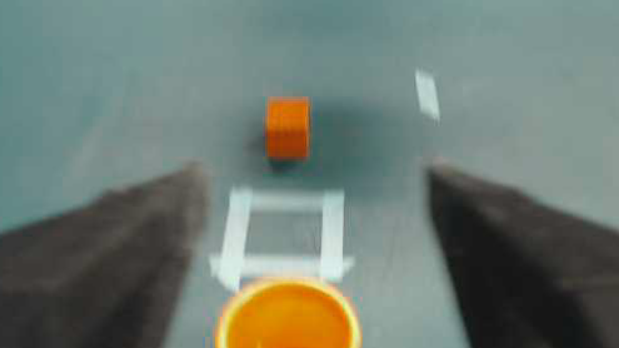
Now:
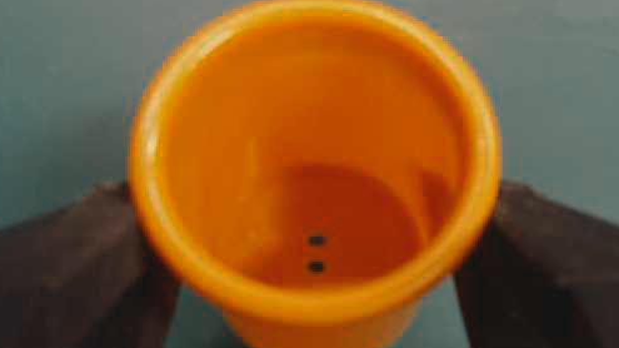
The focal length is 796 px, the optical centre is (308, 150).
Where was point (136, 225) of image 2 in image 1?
on the gripper
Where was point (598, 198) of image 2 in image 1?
out of view
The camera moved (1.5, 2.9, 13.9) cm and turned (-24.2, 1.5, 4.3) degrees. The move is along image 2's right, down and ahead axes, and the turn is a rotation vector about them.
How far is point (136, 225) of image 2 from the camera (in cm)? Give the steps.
In image 1: it moves with the camera, so can't triangulate
Estimated depth ~ 11.5 cm
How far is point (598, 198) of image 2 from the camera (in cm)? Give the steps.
In image 1: out of view, so can't triangulate
Estimated depth ~ 19.3 cm
